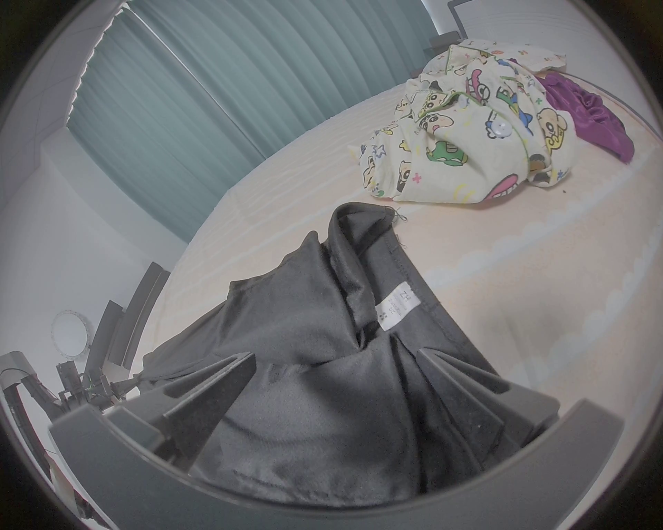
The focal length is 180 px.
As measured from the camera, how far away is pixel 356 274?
123 mm

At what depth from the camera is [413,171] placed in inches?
5.35

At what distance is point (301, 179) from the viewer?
1.186 ft

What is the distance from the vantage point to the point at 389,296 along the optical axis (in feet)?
0.389

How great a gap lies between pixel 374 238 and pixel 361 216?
0.91 inches

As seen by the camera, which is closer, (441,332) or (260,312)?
(441,332)

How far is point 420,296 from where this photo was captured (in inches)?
4.28

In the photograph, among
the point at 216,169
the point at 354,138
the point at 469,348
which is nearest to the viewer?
the point at 469,348

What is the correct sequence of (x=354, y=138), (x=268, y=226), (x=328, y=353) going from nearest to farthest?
(x=328, y=353) < (x=268, y=226) < (x=354, y=138)

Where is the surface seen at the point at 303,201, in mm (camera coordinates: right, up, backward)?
(-47, 107, -289)

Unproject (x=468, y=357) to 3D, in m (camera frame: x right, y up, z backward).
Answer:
(0.073, -0.050, -0.075)

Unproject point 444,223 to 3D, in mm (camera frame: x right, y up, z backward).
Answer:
(94, 35, -131)

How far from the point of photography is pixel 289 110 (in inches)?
41.58

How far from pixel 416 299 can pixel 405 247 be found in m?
0.046

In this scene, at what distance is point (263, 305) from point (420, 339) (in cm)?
13.5

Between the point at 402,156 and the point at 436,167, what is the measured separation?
5.3 centimetres

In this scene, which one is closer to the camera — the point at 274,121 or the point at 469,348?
the point at 469,348

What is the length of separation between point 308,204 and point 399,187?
0.151 m

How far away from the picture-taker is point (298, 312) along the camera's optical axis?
131mm

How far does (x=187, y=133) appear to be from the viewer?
1.058 meters

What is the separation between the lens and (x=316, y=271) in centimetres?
14.3

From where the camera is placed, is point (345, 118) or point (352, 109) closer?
point (345, 118)

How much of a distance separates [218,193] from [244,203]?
1.447 metres
